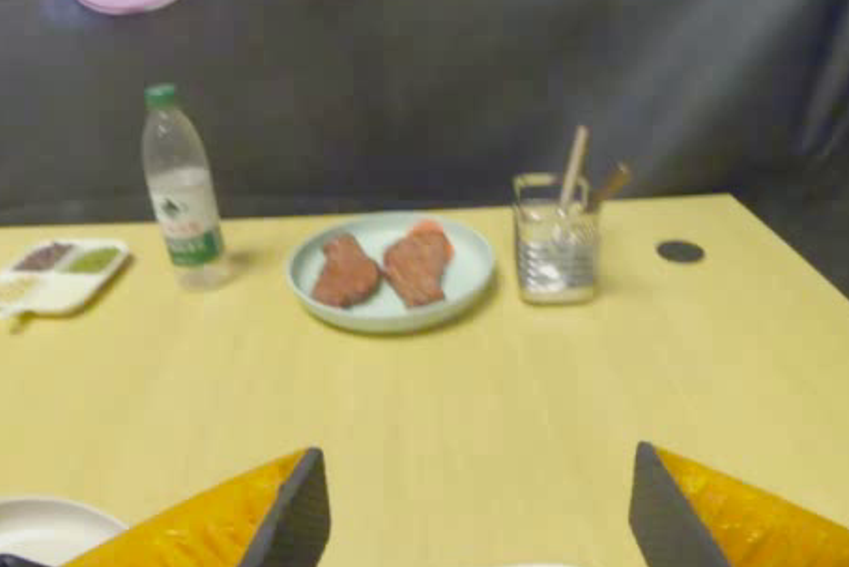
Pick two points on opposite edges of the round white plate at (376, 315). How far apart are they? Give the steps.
Physical size: about 21.2 cm
Edges: (288, 273), (492, 273)
Apparent size = 492 - 288 = 204 px
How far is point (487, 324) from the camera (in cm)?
56.3
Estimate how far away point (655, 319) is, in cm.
56.9
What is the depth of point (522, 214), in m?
0.600
